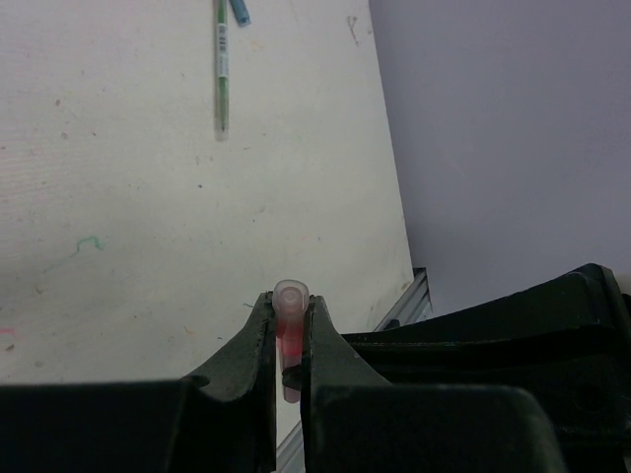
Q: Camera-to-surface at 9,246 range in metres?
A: ~0.190 m.
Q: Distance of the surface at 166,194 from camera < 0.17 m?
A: No.
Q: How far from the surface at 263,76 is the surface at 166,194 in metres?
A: ~0.177 m.
